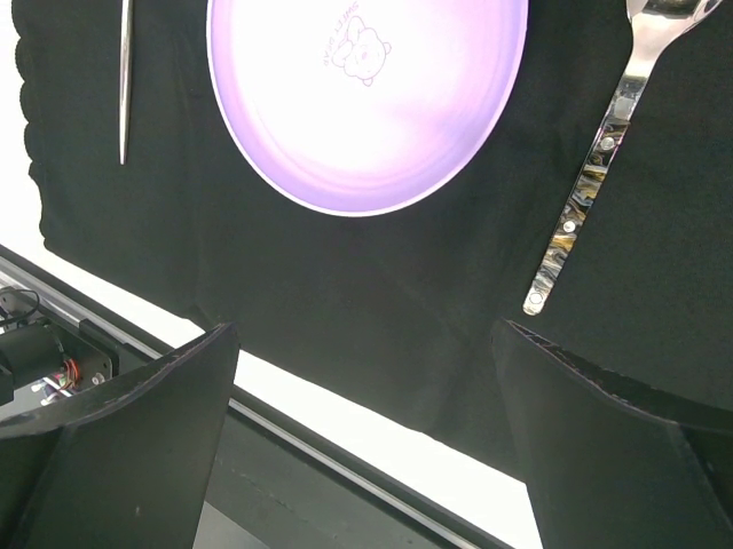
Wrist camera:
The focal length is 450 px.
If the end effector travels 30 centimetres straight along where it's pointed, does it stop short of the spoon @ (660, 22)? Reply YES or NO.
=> NO
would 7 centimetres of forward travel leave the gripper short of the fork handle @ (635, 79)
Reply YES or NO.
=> YES
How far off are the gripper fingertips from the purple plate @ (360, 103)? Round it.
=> 18 centimetres
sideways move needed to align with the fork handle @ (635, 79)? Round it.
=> 13 centimetres to the right
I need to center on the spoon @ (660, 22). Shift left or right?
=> right
